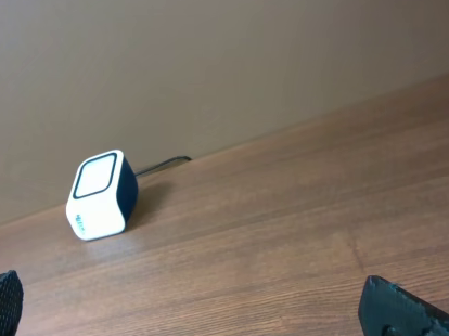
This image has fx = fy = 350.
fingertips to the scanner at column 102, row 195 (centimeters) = 43
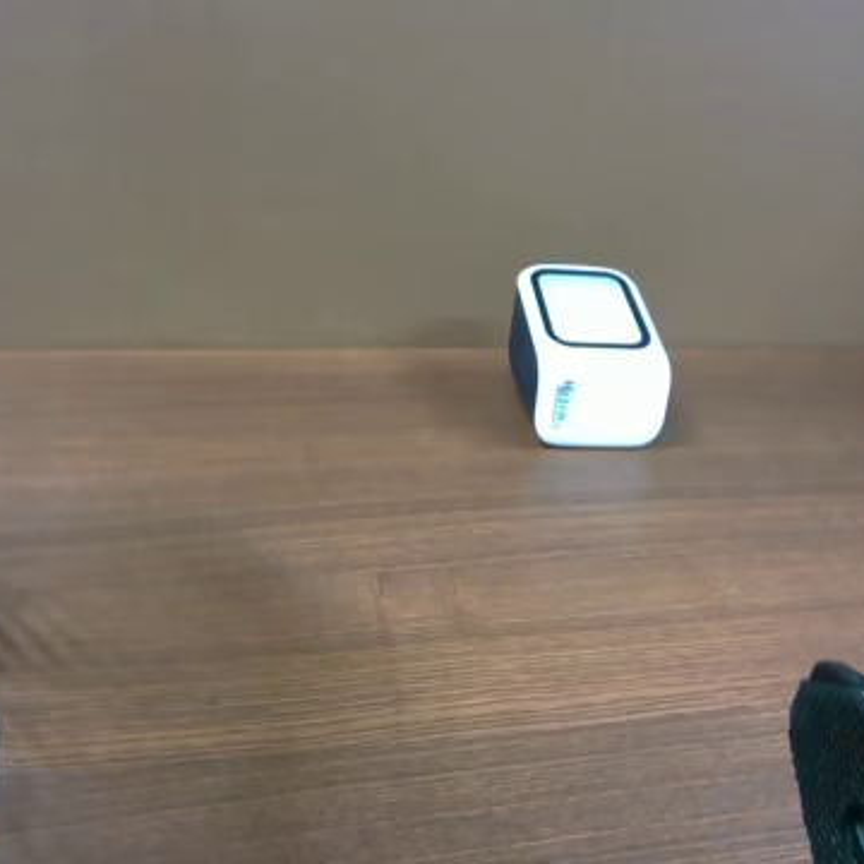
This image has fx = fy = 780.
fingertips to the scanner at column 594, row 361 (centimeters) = 43
